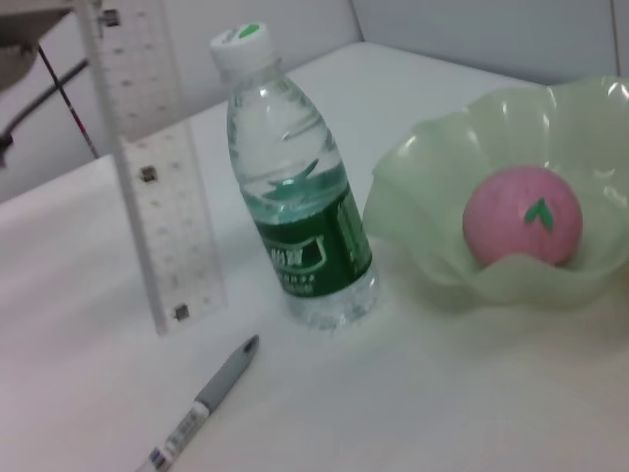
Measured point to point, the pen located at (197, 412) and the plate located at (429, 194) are 20.2 centimetres apart.
